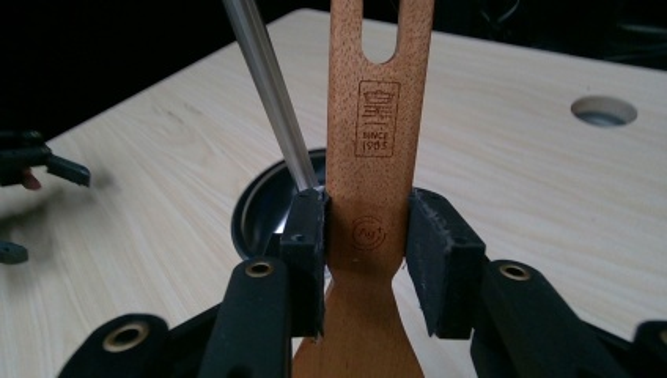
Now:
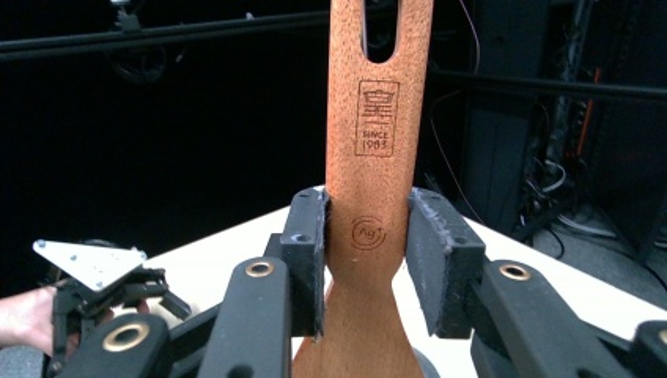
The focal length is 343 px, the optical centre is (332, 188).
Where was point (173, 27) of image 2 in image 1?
out of view
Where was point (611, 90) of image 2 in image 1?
out of view
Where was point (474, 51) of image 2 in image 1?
out of view
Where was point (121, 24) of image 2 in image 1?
out of view
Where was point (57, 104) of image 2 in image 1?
out of view
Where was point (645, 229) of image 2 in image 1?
[597, 41]
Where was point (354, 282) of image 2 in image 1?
moved
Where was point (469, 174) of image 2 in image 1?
hidden
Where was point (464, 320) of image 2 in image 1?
on the gripper
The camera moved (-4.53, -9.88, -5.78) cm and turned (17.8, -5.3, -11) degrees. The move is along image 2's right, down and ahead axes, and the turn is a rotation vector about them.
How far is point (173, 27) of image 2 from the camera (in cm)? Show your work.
Match in image 1: out of view, so can't triangulate
Depth by eye ≈ 90.3 cm
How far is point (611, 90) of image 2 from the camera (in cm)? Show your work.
Match in image 1: out of view, so can't triangulate
Depth by eye ≈ 91.3 cm
